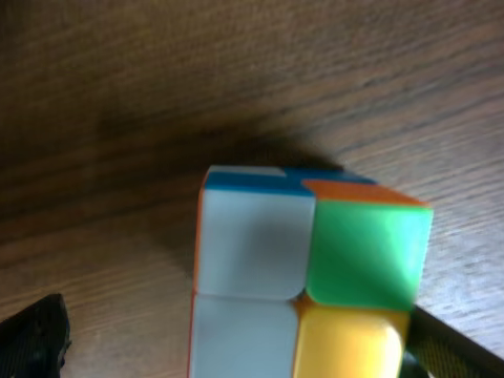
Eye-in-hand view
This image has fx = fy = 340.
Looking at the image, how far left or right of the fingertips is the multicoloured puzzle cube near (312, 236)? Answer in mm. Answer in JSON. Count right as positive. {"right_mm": 22}
